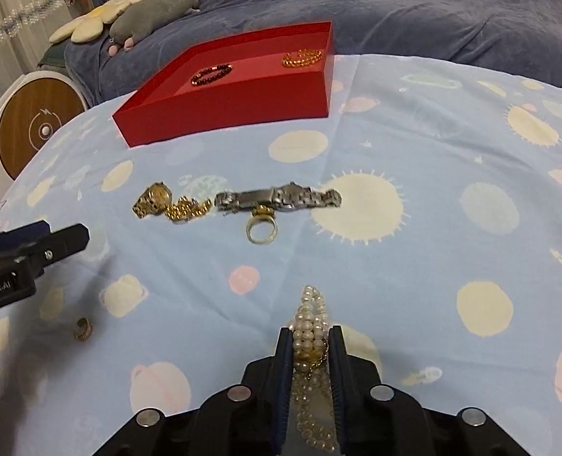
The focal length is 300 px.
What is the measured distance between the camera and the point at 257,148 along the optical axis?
0.852ft

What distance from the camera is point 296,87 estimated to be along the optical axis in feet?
0.818

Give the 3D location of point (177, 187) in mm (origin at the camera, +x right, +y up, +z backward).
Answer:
(-90, 36, -250)

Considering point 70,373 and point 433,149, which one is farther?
point 433,149

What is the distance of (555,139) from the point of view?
0.200 metres

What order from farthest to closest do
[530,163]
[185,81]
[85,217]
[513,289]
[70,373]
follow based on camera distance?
[185,81] > [85,217] > [530,163] > [70,373] > [513,289]

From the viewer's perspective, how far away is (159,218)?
231 millimetres

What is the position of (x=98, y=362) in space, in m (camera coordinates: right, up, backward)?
(-0.123, -0.084, -0.157)

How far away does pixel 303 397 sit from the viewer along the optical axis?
0.105 metres

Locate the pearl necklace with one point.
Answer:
(310, 327)

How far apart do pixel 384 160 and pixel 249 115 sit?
138mm

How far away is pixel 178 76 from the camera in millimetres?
417

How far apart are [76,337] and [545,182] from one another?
0.382 m

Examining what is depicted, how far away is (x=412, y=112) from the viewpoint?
250 millimetres

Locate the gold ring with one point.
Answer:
[261,229]

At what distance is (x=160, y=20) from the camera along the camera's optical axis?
97.1cm

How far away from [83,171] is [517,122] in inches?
20.16

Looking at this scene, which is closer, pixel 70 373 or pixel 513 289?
pixel 513 289

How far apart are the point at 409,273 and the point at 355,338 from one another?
4.8cm
